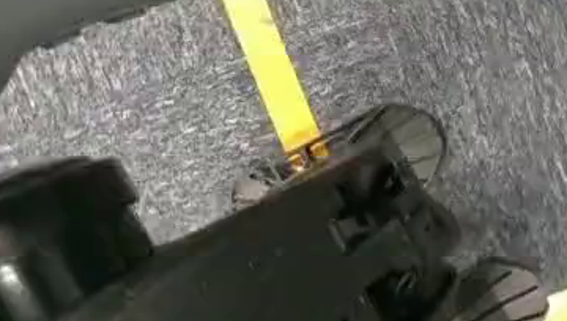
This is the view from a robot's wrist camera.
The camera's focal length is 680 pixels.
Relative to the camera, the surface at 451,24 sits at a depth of 53.2cm.
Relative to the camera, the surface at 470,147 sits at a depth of 54.6cm.
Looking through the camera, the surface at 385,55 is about 55.3cm away.
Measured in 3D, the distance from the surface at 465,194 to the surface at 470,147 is 4.0cm.
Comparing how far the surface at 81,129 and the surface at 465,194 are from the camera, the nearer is the surface at 465,194.
